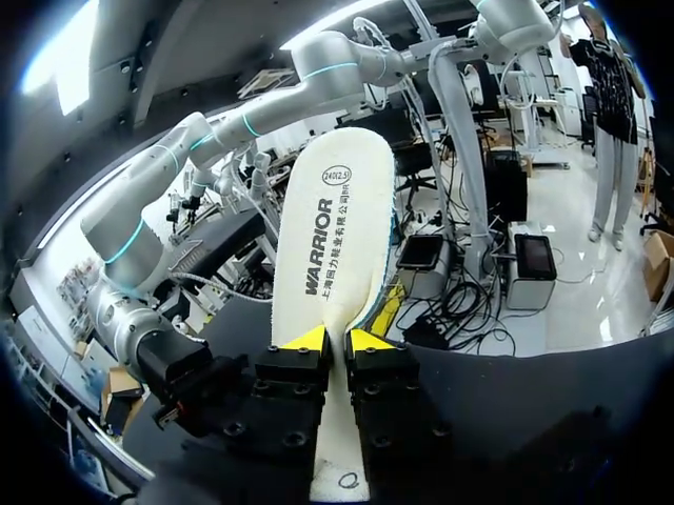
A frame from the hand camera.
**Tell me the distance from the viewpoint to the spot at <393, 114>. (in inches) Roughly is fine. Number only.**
46

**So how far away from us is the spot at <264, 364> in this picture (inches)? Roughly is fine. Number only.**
3

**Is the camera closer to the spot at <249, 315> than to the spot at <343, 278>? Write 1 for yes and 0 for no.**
0

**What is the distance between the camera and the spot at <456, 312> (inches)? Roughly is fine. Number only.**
37

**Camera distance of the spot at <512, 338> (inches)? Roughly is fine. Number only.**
27

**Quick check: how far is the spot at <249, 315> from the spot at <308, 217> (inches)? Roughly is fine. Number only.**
17

